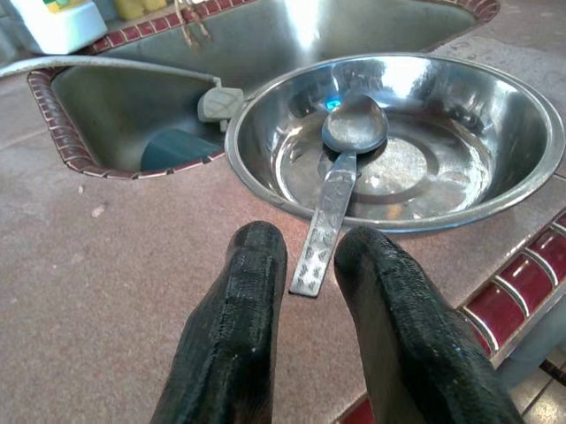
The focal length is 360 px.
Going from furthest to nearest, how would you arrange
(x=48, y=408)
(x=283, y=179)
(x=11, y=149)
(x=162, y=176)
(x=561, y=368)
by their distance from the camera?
(x=561, y=368), (x=11, y=149), (x=162, y=176), (x=283, y=179), (x=48, y=408)

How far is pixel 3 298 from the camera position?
0.162 meters

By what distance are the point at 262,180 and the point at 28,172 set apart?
0.569 ft

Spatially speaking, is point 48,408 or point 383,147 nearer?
point 48,408

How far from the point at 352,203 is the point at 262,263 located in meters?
0.105

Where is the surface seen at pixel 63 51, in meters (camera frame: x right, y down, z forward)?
(-0.253, -0.182, 0.406)

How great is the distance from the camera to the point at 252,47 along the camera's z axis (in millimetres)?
552

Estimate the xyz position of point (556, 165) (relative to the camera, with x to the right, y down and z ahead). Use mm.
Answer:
(103, -17, 133)

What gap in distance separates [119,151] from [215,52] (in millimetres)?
202

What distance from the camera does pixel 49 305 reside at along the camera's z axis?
0.155 metres

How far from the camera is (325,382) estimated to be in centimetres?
11.7

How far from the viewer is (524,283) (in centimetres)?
13.5

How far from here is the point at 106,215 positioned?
0.628 feet

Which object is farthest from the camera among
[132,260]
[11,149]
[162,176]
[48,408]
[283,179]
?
[11,149]

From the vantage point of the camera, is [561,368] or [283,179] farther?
[561,368]

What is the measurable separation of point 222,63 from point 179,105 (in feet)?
0.308

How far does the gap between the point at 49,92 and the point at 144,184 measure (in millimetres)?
232

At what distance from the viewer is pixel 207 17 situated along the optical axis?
496 millimetres

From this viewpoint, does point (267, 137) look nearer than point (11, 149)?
Yes

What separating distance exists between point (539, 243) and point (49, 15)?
48.6 cm

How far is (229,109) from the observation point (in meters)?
0.535

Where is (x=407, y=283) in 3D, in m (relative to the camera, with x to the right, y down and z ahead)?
(0.024, 0.014, 0.069)

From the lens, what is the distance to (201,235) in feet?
0.563
